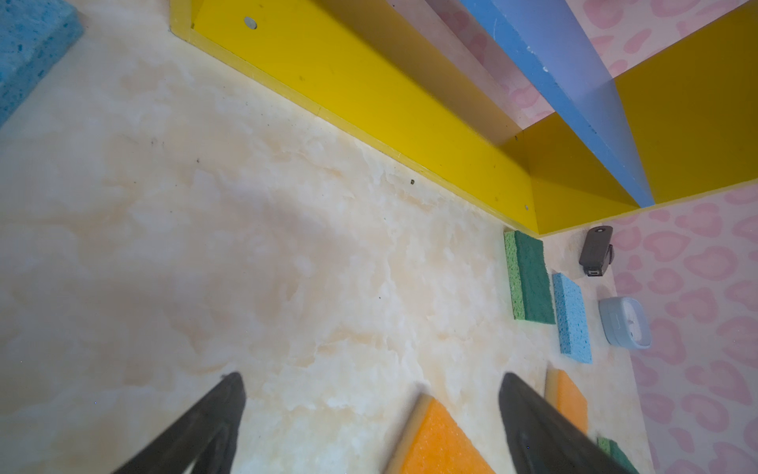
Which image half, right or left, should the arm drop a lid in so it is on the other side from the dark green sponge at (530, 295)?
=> Left
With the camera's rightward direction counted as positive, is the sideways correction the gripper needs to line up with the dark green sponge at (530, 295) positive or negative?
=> Positive
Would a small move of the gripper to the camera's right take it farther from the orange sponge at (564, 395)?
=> No
